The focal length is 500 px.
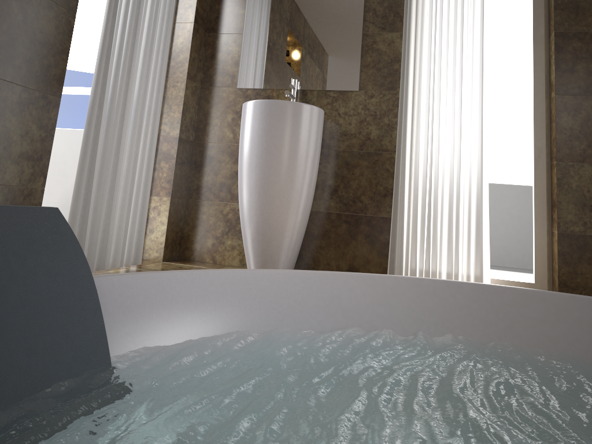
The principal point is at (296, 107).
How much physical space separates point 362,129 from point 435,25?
2.38 ft

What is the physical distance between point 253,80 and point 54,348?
242 centimetres

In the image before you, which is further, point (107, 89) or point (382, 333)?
point (107, 89)

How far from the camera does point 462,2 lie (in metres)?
2.86

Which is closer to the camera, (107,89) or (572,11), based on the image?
(107,89)

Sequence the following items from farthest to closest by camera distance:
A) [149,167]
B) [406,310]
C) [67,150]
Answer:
1. [67,150]
2. [149,167]
3. [406,310]

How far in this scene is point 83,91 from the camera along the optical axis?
306 cm

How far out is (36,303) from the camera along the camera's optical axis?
0.76 metres

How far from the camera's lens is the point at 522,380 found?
3.10ft

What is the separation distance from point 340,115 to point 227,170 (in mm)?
766

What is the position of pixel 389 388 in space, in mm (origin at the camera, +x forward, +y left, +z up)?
(837, -157, -471)

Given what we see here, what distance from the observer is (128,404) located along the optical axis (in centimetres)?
68

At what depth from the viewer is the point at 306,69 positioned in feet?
9.99

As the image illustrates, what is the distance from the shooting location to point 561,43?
8.90ft

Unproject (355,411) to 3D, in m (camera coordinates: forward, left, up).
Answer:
(0.73, -0.09, -0.44)

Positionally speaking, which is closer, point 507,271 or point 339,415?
point 339,415

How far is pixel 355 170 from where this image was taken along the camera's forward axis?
9.35 feet

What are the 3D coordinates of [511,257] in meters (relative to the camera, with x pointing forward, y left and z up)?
(4.86, -2.10, -1.46)

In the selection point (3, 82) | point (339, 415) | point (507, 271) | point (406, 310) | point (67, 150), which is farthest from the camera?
point (507, 271)

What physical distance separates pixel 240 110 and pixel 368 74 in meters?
0.82

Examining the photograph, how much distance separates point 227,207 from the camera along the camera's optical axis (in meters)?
2.99

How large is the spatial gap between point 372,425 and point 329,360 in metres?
0.31

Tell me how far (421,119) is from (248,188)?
103cm
